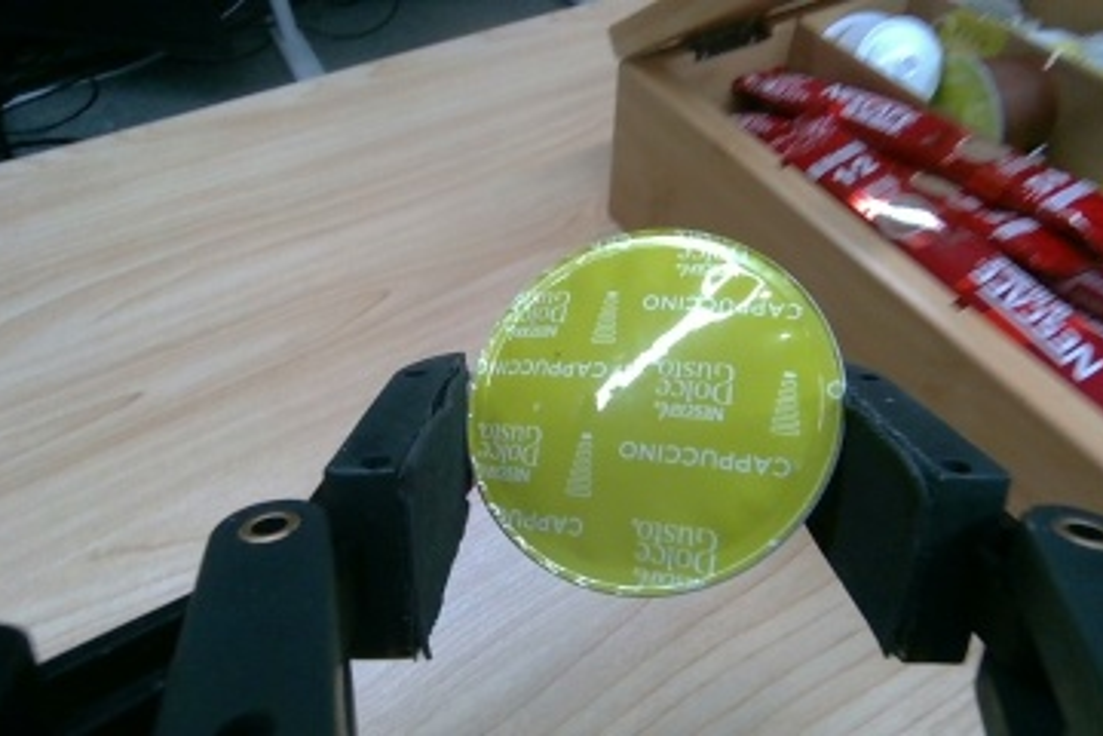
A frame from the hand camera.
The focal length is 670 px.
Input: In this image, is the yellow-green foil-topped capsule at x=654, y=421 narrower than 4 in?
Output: yes
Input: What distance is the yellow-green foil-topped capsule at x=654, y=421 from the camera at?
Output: 3.2 in
